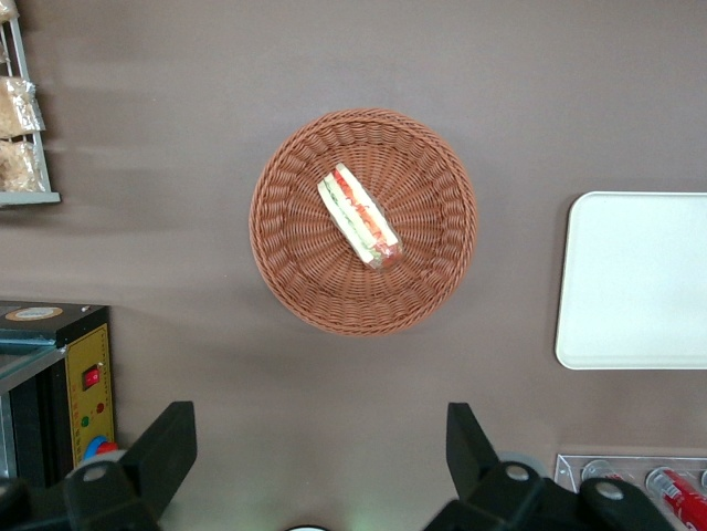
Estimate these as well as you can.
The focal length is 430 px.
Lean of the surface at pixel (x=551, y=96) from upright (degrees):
90 degrees
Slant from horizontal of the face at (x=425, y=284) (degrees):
48 degrees
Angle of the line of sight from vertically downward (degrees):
10 degrees
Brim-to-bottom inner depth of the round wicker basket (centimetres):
4.7cm
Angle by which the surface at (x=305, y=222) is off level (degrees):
2 degrees
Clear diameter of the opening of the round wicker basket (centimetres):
27.6cm
